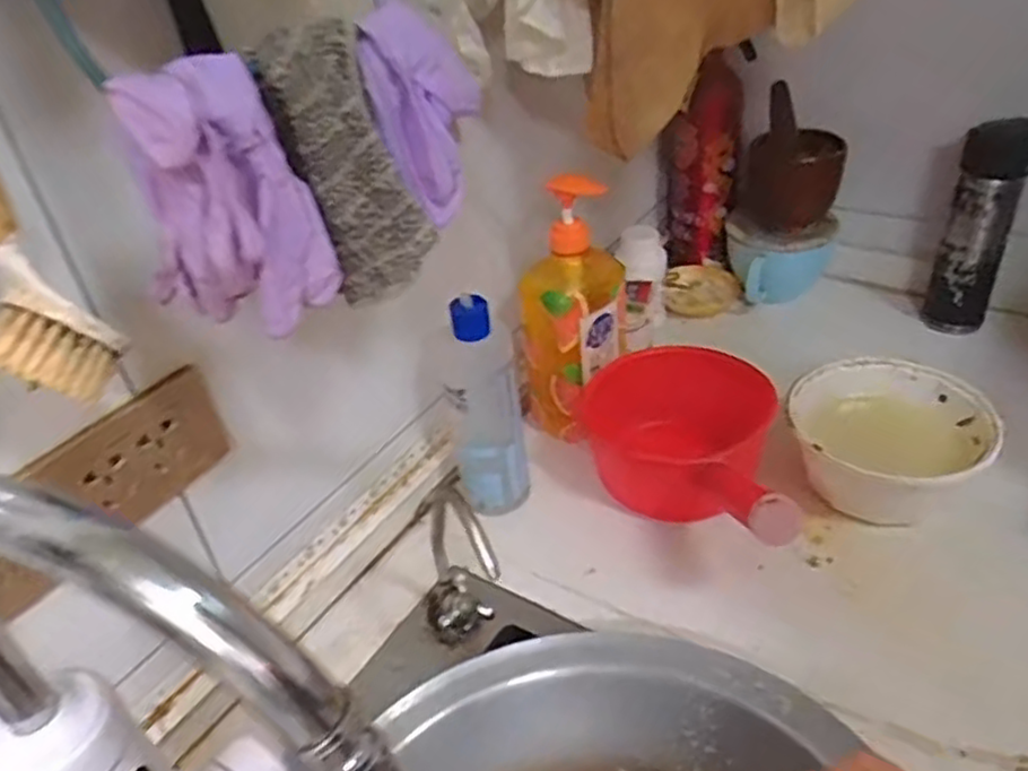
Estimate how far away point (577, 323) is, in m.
0.716
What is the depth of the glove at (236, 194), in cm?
35.3
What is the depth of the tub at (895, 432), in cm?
70.7
